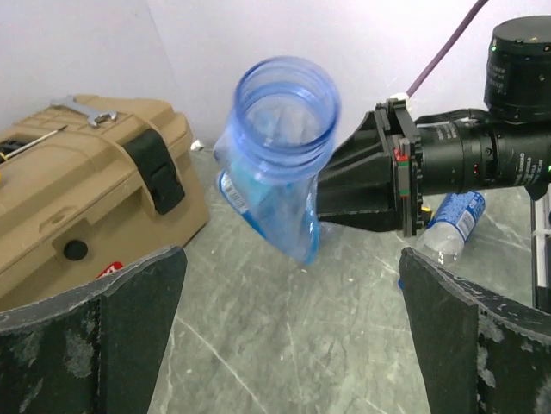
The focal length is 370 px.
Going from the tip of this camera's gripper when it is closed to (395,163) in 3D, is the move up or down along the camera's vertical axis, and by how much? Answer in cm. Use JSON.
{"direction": "up", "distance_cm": 4.9}

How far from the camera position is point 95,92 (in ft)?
2.225

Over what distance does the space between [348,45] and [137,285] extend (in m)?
0.595

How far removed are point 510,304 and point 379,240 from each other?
452 mm

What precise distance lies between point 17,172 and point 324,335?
0.381 meters

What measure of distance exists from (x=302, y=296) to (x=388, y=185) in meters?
0.255

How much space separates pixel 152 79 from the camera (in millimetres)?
781

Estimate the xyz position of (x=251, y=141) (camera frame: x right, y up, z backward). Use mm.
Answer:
(-7, 19, -107)

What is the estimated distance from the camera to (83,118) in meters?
0.507

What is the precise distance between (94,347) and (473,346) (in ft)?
0.286

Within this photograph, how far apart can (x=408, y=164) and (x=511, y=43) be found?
9.6 centimetres

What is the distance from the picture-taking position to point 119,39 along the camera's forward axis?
701mm

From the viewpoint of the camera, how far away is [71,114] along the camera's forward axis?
52.7 cm

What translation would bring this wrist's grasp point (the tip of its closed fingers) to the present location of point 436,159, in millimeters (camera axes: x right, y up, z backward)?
(113, 53, -116)

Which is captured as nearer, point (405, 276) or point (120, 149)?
point (405, 276)

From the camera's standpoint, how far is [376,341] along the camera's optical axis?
40.8 centimetres

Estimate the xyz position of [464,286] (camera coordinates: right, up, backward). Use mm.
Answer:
(52, -22, -97)

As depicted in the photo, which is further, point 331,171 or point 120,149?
point 120,149

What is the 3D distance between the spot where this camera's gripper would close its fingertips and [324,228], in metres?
0.426

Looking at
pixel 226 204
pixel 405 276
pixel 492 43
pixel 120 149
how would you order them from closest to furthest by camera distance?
pixel 405 276 < pixel 492 43 < pixel 120 149 < pixel 226 204

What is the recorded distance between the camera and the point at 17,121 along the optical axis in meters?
0.582

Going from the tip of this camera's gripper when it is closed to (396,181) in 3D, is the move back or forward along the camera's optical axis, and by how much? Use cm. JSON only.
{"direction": "forward", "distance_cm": 10.8}

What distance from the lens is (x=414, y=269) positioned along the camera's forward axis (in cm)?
12.5

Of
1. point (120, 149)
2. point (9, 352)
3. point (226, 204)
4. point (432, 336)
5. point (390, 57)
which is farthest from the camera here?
point (226, 204)

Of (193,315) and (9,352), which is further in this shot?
(193,315)

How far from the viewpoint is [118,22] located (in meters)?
0.696

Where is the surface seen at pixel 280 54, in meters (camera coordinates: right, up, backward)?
(0.010, 0.275, -0.673)
